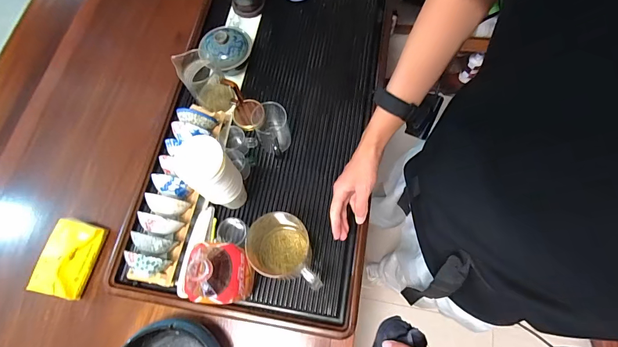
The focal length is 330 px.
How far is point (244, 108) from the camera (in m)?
0.671
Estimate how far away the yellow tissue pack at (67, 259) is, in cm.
67.4
